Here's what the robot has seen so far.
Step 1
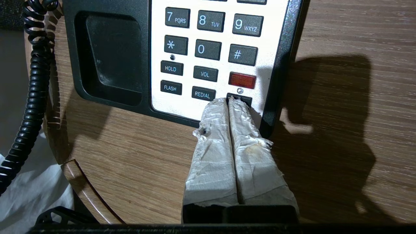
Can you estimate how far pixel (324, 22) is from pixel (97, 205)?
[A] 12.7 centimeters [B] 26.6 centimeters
B
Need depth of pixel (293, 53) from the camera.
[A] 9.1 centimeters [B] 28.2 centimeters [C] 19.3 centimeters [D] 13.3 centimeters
D
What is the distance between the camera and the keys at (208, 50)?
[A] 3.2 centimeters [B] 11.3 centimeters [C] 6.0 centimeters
B
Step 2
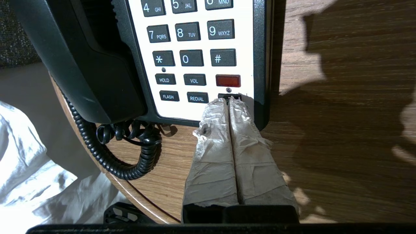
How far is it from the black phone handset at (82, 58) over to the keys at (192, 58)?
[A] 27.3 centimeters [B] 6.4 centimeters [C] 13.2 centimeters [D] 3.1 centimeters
B
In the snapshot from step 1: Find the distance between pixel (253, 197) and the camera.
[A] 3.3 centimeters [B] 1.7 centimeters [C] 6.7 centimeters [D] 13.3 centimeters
C
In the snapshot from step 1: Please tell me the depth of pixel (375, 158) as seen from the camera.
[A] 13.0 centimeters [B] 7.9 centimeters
A
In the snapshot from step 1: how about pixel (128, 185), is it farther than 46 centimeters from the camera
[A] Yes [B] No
B
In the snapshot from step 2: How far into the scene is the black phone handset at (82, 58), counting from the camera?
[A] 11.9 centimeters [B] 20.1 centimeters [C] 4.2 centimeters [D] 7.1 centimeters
A
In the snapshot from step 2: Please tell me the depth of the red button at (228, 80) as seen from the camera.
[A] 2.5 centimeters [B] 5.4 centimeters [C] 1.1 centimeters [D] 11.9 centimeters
D
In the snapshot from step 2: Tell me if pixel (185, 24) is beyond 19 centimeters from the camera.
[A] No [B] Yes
A
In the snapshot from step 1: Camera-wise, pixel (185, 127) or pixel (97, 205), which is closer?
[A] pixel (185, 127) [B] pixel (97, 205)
A
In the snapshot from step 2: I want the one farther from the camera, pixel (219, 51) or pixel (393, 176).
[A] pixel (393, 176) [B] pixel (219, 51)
A
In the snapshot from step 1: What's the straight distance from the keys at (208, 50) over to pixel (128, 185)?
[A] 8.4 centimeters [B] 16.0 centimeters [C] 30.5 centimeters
B
